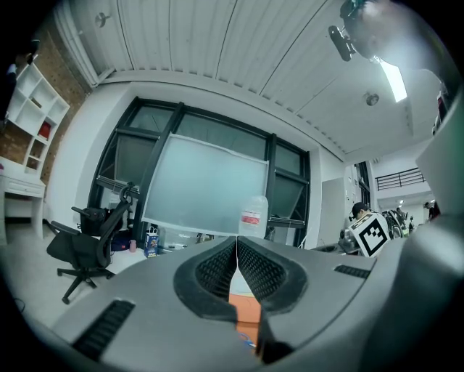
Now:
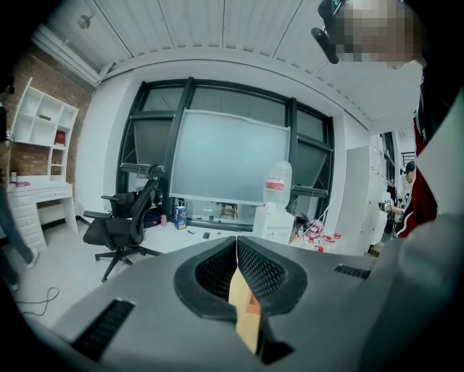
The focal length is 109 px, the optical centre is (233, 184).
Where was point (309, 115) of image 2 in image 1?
[288, 150]
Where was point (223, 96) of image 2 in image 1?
[209, 126]
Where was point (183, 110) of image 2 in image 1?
[168, 133]
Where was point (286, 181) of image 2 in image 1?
[261, 215]
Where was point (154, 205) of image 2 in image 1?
[124, 227]
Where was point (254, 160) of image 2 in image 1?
[233, 192]
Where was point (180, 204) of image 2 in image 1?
[151, 231]
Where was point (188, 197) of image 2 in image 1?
[161, 223]
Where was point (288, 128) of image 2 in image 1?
[267, 162]
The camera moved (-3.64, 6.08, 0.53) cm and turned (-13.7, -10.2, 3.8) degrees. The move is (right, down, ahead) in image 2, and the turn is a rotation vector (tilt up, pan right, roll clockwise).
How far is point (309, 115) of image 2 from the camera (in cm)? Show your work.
In image 1: (288, 150)
Lens distortion: too large to triangulate
Depth by eye ≈ 161.3 cm
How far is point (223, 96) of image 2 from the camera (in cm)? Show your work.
In image 1: (209, 126)
Lens distortion: too large to triangulate
Depth by eye ≈ 145.3 cm
